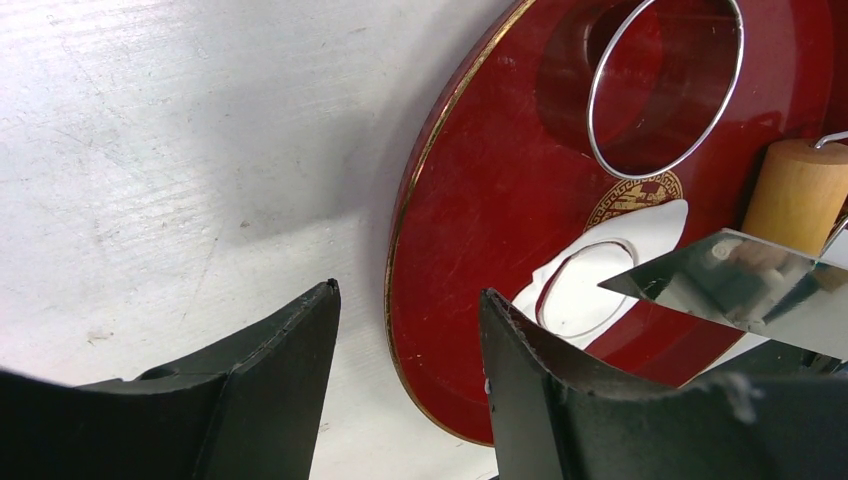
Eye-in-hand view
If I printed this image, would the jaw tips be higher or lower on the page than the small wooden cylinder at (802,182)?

lower

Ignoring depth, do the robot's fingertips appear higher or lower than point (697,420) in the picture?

higher

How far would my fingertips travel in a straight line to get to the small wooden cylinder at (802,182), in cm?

23.1

